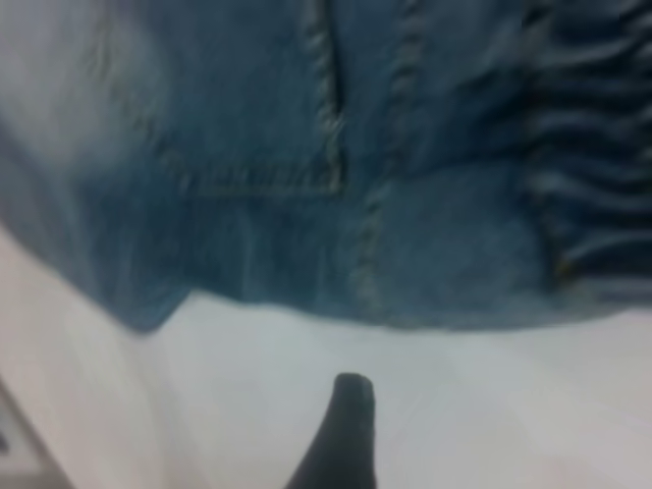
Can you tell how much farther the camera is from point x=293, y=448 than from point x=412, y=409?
9.6 centimetres.

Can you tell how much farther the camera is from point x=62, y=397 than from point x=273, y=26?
45.8 centimetres.

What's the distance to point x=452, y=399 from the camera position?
26.6 centimetres.

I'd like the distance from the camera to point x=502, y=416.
25.1 centimetres.

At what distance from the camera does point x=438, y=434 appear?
28.4 centimetres.

